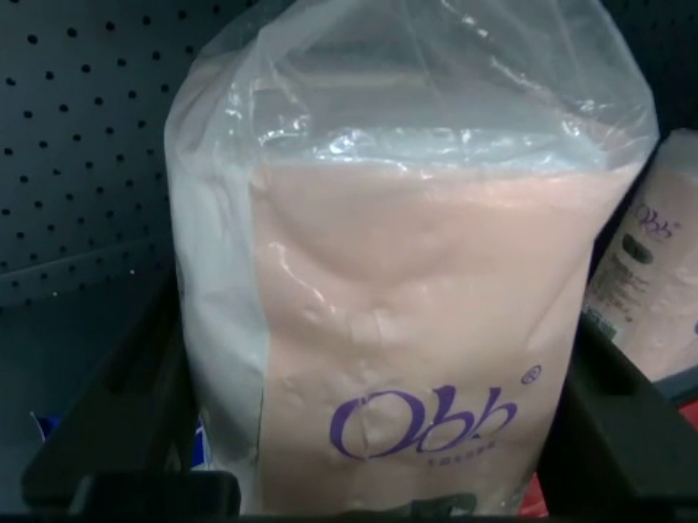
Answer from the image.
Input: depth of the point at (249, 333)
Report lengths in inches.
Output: 3.0
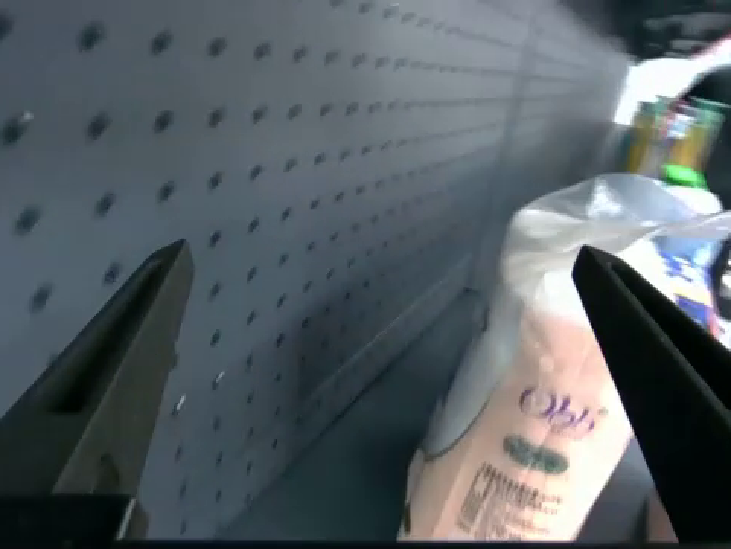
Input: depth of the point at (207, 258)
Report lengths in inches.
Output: 9.4
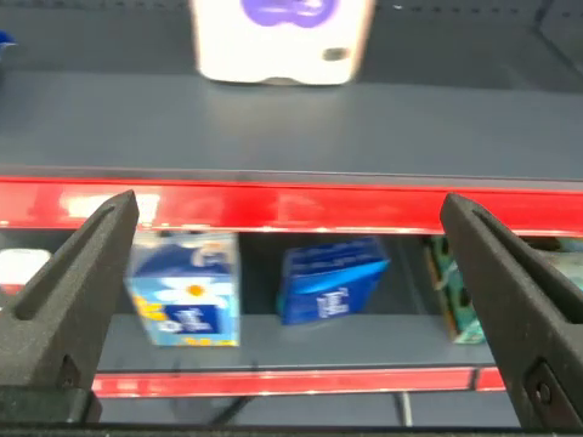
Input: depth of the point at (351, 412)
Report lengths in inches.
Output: 38.3
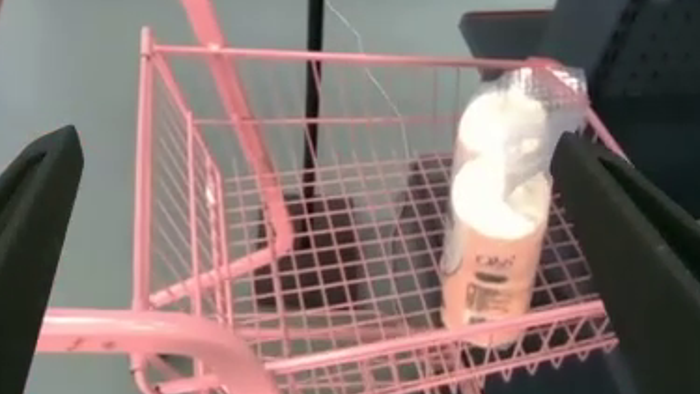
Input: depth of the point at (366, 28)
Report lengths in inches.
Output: 74.9
